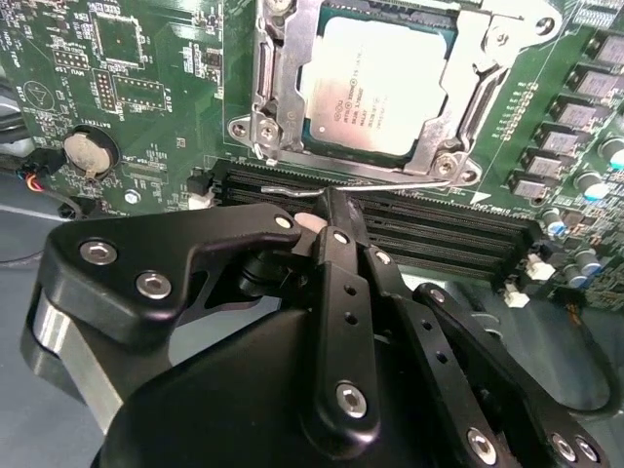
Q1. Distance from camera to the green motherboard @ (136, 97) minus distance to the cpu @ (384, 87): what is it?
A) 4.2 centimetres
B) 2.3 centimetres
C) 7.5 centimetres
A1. B

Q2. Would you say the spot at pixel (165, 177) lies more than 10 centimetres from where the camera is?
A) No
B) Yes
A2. B

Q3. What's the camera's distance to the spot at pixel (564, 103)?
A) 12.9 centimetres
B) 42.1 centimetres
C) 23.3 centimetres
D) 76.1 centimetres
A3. A

